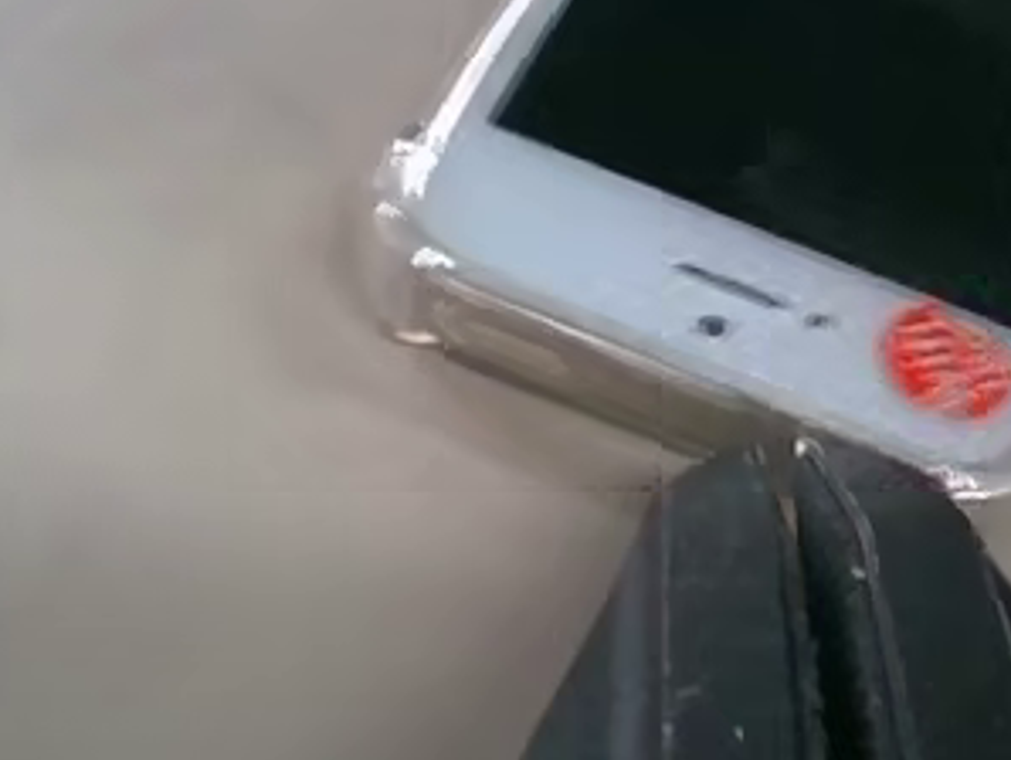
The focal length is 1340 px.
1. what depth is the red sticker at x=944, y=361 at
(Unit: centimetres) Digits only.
11.0
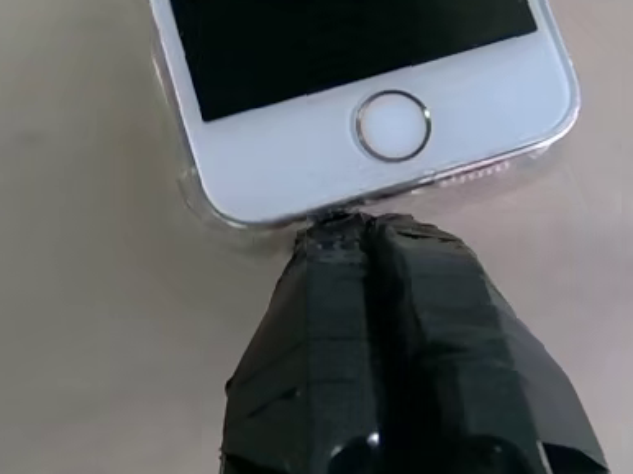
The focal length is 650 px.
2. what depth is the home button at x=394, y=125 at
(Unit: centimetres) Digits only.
9.8
